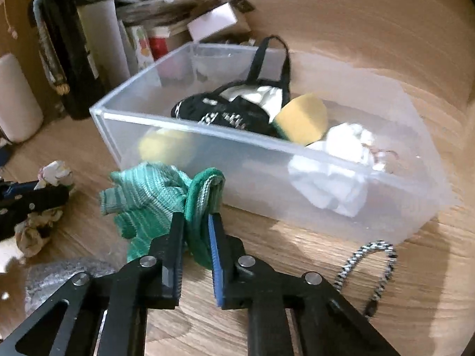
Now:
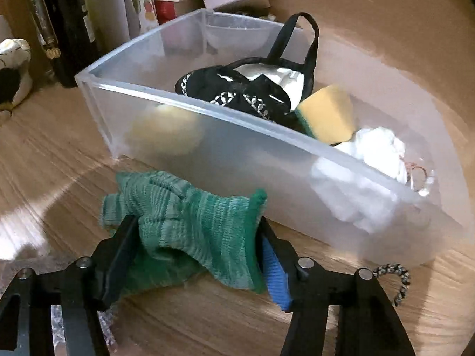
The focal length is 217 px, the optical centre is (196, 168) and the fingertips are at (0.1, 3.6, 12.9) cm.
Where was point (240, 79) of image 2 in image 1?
[221, 101]
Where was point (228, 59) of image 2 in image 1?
[216, 85]
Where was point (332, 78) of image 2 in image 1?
[309, 88]
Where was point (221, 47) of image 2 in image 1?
[210, 74]
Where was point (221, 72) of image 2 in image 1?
[207, 97]
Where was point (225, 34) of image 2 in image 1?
[212, 63]
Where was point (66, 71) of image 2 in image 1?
[77, 105]
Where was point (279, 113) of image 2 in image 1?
[256, 125]
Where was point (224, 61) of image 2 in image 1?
[212, 87]
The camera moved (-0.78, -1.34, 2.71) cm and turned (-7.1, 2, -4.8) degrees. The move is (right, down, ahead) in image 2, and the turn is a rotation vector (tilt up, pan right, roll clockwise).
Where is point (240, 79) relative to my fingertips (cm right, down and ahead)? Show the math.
In image 1: (221, 101)
Lens distortion: small
Without the rotation = (221, 101) rotated by (7.1, -2, 4.8) degrees = (221, 73)
Disparity in x = 221 - 240 = -19 px
Pixels from centre = 221 - 196 = 25 px
Depth = (focal length * move right - pixels from centre * move ahead) / disparity = (217 * (-0.78) - 25 * 2.71) / (-19) = (-169.26 - 67.75) / (-19) = -237.01 / (-19) = 12.5 cm
Right of the camera ≈ 2.7 cm
Down from the camera ≈ -5.5 cm
Offset = (right, down, depth) - fingertips = (2.7, -5.5, 12.5) - (0.1, 3.6, 12.9) = (2.6, -9.1, -0.4) cm
Between the fingers? no
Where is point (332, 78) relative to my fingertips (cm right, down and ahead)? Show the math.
In image 1: (309, 88)
Lens distortion: too large to triangulate
Depth by eye ≈ 16.9 cm
Right of the camera ≈ 13.2 cm
Down from the camera ≈ -8.8 cm
Offset = (right, down, depth) - fingertips = (13.2, -8.8, 16.9) - (0.1, 3.6, 12.9) = (13.1, -12.4, 4.0) cm
Between the fingers? no
